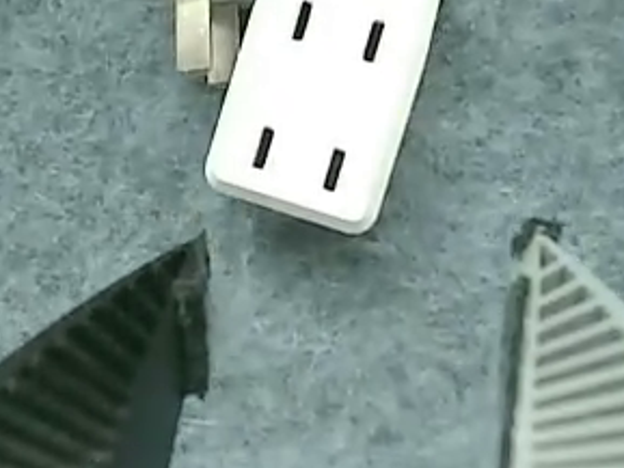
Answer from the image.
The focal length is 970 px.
Between the surface at column 333, row 87 and the surface at column 247, row 335, how much farther out is the latter, in mm?
Answer:
About 27 millimeters further away.
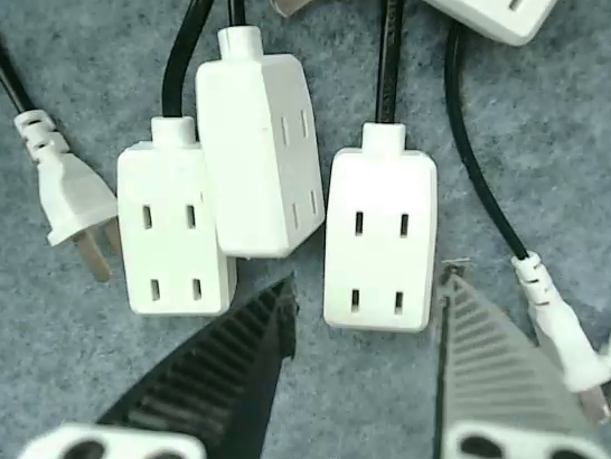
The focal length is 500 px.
Between the socket @ column 379, row 227 and the rug @ column 44, row 372, how much farther out is the latter, in mm?
Answer:
About 51 millimeters further away.
